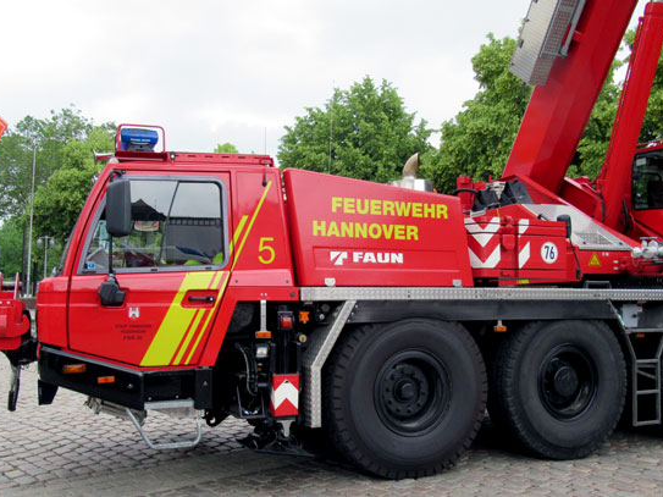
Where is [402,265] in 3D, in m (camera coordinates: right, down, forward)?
(0.59, 0.14, 5.27)

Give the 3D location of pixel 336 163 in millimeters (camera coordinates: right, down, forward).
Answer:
(220, -3827, 28344)

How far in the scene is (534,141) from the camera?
7248 mm

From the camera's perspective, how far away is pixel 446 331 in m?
5.26

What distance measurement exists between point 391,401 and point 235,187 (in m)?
2.10

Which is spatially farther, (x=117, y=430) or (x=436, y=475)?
(x=117, y=430)

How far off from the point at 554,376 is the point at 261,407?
108 inches

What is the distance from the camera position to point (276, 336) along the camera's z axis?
485cm

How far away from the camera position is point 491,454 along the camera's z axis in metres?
5.90

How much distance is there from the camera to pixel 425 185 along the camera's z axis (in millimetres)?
5684

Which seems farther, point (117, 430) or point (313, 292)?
point (117, 430)

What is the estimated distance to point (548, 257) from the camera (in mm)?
5908

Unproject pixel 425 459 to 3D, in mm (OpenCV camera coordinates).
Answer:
(754, 1694, 5079)

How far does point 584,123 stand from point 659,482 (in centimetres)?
391

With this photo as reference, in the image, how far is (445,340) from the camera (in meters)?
5.21

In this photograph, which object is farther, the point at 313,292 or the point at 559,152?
the point at 559,152

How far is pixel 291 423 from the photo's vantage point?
16.1ft

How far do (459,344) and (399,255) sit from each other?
35.3 inches

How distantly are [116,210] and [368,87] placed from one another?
27.8 m

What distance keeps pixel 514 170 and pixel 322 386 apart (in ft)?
12.7

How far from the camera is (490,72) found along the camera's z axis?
21271mm
